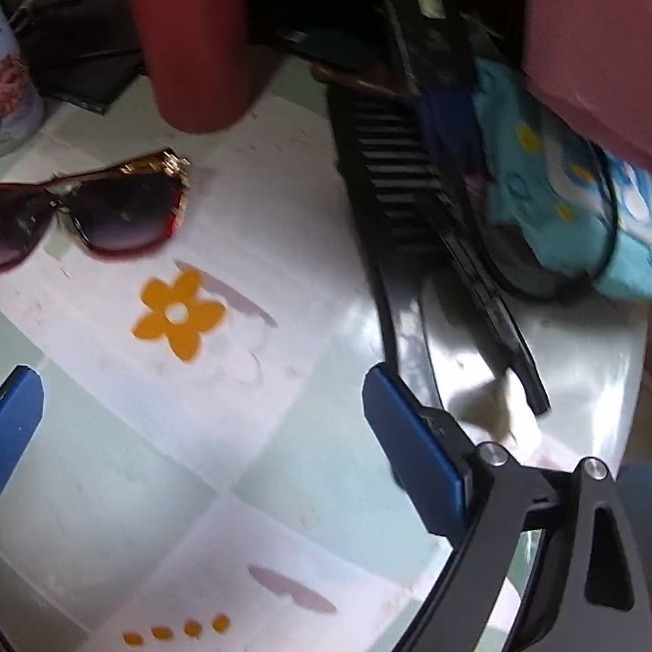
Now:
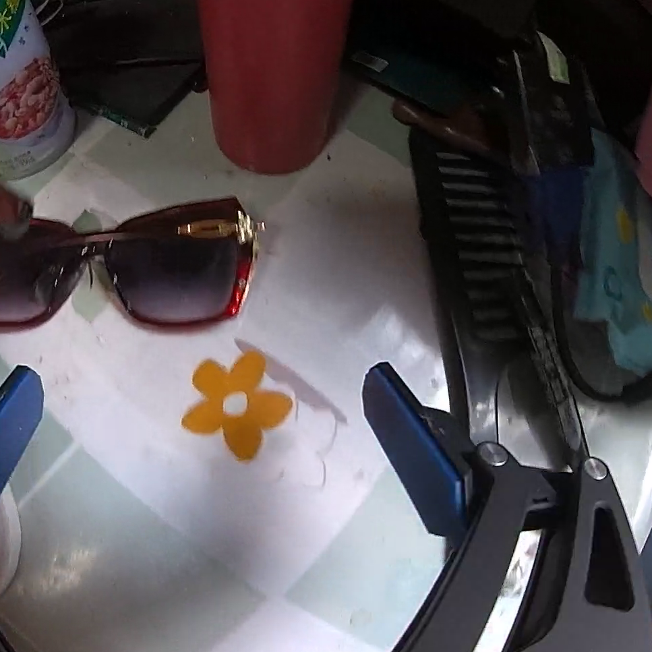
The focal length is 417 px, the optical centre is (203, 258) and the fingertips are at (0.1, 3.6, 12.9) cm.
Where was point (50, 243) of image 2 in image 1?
[24, 199]
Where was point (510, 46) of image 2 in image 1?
out of view
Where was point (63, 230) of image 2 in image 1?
[35, 189]
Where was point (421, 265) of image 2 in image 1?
[339, 195]
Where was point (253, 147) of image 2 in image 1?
[187, 113]
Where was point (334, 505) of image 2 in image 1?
[271, 400]
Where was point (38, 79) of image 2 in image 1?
[11, 71]
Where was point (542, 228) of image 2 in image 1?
[434, 142]
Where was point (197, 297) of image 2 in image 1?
[141, 228]
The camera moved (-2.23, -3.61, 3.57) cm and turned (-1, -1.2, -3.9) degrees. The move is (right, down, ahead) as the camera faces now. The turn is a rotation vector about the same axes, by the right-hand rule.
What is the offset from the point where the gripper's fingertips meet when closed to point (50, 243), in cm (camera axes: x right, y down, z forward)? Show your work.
Same point in image 1: (24, 199)
Lens distortion: too large to triangulate
Depth by eye ~ 17.9 cm
Right of the camera ~ -6.9 cm
Down from the camera ~ -0.7 cm
Offset = (right, down, depth) - fingertips = (-6.9, -0.7, 17.9) - (0.1, 3.6, 12.9) = (-7.0, -4.3, 5.0) cm
Is that point where the fingertips would close? no
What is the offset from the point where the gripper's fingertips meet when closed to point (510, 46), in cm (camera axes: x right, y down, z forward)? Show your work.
Same point in image 1: out of view, so can't triangulate
Depth by eye ~ 11.3 cm
Right of the camera ~ 11.9 cm
Down from the camera ~ -8.2 cm
Offset = (right, down, depth) - fingertips = (11.9, -8.2, 11.3) - (0.1, 3.6, 12.9) = (11.8, -11.8, -1.6) cm
Is that point where the fingertips would close? no
